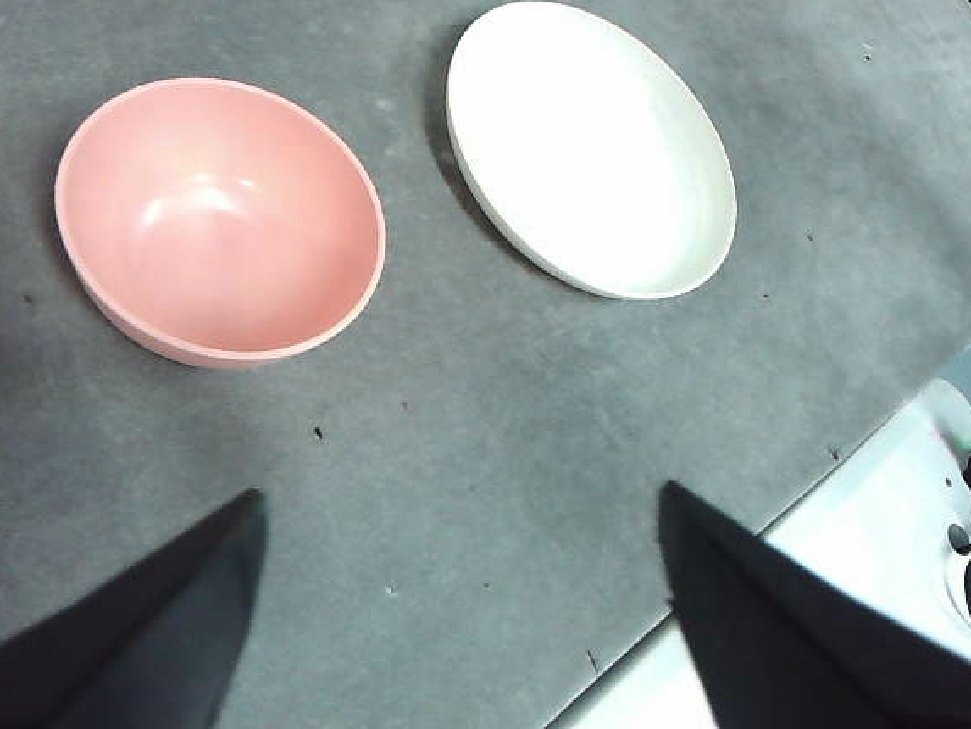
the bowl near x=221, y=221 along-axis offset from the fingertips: 9 inches
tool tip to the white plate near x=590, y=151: 15 inches
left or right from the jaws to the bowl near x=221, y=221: Left
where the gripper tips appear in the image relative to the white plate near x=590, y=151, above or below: Below
